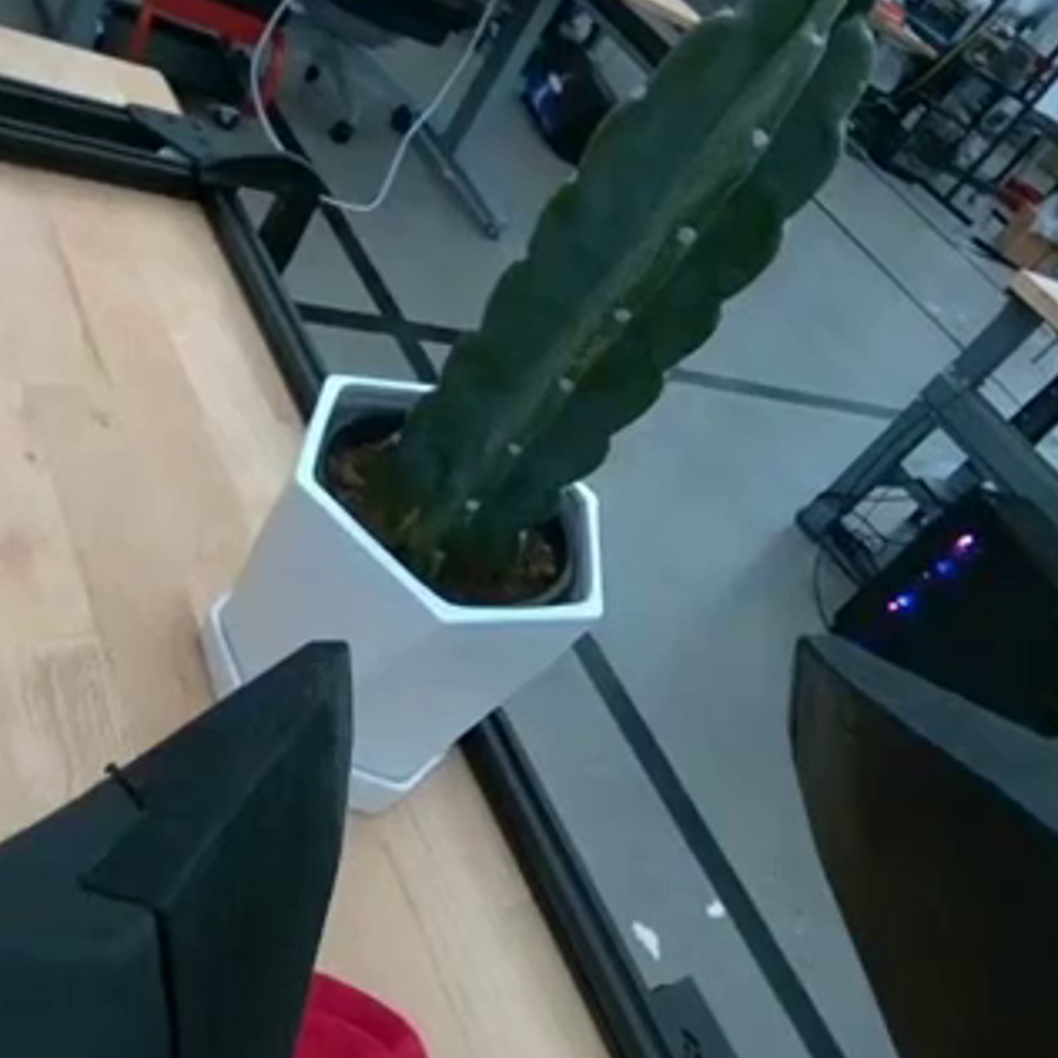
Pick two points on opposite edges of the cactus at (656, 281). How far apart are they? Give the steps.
Physical size ~ 6.7 cm
Edges: (548, 206), (715, 323)
Size in the image = sqrt((715 - 548)**2 + (323 - 206)**2) = 204 px
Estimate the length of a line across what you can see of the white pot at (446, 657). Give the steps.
Physical size ~ 11.4 cm
Edges: (270, 523), (522, 681)
Size in the image = sqrt((522 - 270)**2 + (681 - 523)**2) = 297 px
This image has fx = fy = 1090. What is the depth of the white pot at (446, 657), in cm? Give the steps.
Depth = focal length * physical size / size in the image = 1090 * 11.4 / 297 = 41.8 cm
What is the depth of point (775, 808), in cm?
205.0
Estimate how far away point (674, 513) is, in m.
2.661
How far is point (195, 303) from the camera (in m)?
0.677
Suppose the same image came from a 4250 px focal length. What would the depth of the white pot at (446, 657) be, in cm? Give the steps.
Depth = focal length * physical size / size in the image = 4250 * 11.4 / 297 = 163.1 cm
